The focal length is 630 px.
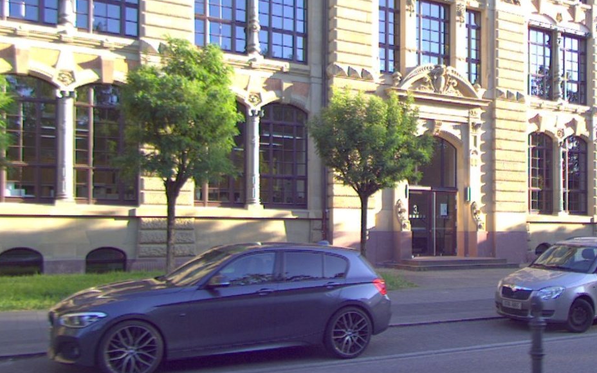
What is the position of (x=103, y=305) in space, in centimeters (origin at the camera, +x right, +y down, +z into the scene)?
(-205, 123, 712)

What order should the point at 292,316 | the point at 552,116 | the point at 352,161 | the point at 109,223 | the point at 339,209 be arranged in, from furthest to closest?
the point at 552,116, the point at 339,209, the point at 109,223, the point at 352,161, the point at 292,316

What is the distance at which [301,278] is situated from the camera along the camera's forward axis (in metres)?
8.04

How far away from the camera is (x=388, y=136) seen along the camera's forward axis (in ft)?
50.8

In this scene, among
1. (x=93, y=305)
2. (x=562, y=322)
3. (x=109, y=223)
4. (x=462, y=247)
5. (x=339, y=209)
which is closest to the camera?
(x=93, y=305)

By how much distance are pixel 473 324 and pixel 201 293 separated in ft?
15.9

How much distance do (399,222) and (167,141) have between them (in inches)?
423

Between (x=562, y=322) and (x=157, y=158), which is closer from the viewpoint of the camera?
(x=562, y=322)

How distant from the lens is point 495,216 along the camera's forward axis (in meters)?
24.9

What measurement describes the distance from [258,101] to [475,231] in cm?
947

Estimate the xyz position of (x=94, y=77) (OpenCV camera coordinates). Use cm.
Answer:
(-600, -311, 2028)

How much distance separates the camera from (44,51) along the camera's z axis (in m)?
19.6

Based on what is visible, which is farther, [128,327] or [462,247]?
[462,247]

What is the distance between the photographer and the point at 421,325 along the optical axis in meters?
10.0

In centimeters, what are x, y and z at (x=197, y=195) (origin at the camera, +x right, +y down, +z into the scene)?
(-344, 31, 2298)

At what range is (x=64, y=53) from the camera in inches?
779

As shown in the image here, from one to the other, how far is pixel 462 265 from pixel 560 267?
10821 mm

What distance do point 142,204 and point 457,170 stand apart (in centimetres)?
1192

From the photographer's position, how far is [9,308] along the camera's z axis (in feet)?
39.4

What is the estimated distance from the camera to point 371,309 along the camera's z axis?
8.48 metres

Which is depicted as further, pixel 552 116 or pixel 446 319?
pixel 552 116

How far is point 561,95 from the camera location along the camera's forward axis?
89.4 ft

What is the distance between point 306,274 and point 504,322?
4.19m
